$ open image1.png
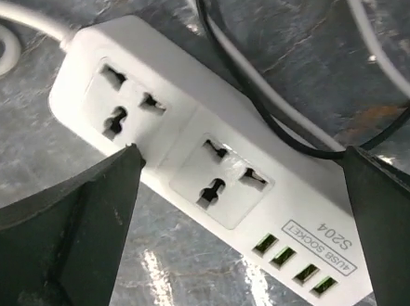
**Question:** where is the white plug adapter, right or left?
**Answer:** left

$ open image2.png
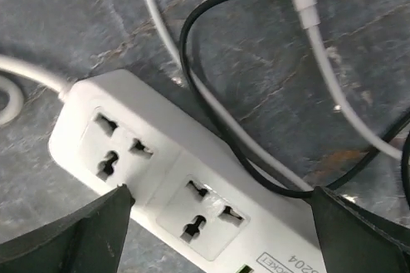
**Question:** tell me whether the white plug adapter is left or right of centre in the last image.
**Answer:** left

